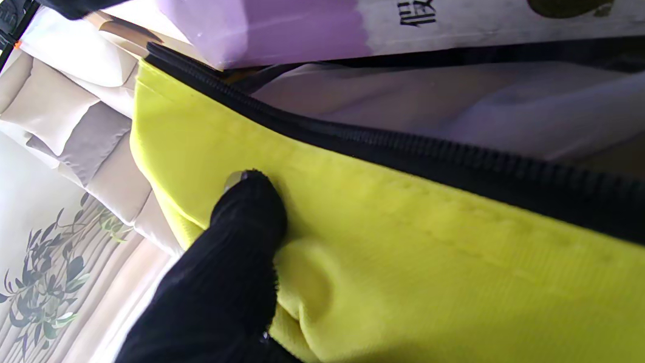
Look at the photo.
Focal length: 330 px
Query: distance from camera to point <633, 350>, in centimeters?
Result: I'd say 6.4 cm.
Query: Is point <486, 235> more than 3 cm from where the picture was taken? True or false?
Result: True
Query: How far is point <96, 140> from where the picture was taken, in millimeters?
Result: Close to 767 mm.
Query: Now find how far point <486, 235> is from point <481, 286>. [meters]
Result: Around 0.012 m, point to point.
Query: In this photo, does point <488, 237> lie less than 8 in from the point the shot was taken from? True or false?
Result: True
